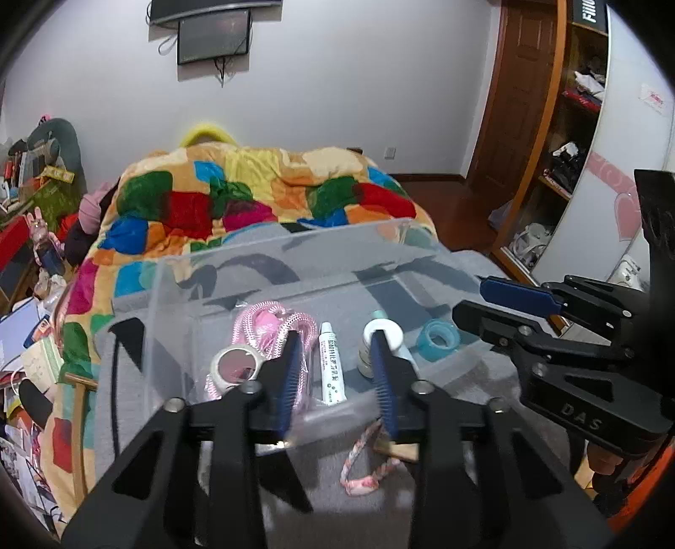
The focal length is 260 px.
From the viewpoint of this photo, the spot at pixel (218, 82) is 105.3 centimetres away.
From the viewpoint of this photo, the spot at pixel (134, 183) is 46.2 centimetres away.
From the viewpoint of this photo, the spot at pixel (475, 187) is 208.3 centimetres away.
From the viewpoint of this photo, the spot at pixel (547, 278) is 103.9 centimetres away.
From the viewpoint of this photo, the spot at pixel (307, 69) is 119.4 centimetres away.
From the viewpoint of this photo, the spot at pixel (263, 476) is 13.3 centimetres away.
